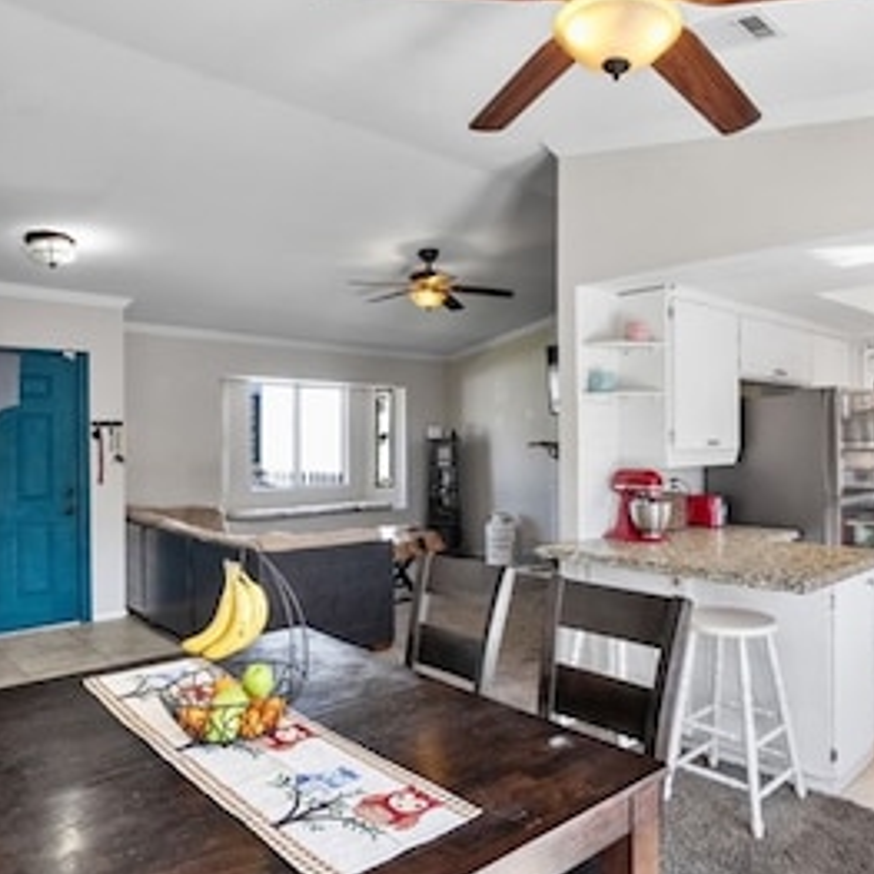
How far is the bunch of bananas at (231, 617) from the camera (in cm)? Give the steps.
Edges: (240, 563), (191, 655)
Real size ≈ 25.6 cm
Size in the image = sqrt((240 - 191)^2 + (655 - 563)^2) = 104 px
Focal length ≈ 800 px
Distance from the camera = focal length * real size / size in the image = 800 * 25.6 / 104 = 196.9 cm
